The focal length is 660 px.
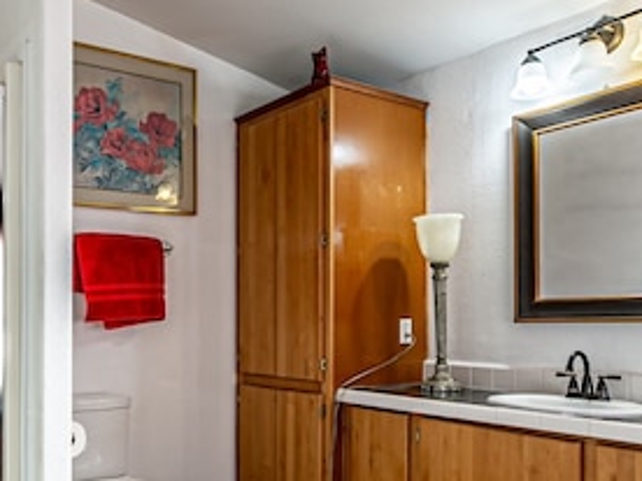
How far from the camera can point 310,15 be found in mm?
3010

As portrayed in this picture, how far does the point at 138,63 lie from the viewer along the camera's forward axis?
3.18 meters

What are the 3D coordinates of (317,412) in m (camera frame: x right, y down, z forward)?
(-0.03, 0.76, 2.85)

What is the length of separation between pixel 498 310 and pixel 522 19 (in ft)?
3.87

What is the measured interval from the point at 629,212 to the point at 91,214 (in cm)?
218

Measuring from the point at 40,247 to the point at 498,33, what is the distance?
215 cm

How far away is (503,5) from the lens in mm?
2874

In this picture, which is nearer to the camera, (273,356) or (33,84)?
(33,84)

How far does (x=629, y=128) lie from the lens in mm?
2648

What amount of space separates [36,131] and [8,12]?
534 millimetres

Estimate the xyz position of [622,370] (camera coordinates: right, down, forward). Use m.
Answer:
(1.08, 0.49, 2.59)

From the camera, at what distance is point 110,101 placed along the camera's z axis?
3.08m

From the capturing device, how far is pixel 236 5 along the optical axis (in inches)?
118

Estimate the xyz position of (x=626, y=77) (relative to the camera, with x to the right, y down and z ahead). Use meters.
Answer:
(1.08, -0.57, 2.72)

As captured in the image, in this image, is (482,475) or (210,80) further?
(210,80)

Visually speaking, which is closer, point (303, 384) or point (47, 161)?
point (47, 161)

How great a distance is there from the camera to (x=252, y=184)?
335cm

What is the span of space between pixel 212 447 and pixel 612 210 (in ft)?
6.68

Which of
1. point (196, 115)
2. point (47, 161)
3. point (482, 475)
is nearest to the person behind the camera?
point (47, 161)

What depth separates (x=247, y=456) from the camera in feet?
10.4

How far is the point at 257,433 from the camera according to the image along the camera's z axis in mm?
3139

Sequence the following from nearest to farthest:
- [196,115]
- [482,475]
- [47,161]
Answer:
[47,161] → [482,475] → [196,115]

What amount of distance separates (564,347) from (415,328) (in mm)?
661
